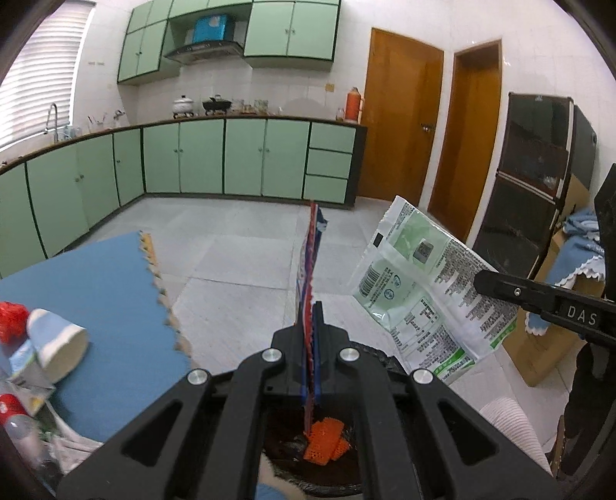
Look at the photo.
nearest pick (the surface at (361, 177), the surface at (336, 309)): the surface at (336, 309)
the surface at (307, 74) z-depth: 1.96 metres
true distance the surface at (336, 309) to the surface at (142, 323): 0.89 metres
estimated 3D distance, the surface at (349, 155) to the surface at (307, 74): 1.09 metres
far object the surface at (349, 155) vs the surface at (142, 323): the surface at (349, 155)
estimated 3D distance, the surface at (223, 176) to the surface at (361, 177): 1.49 metres
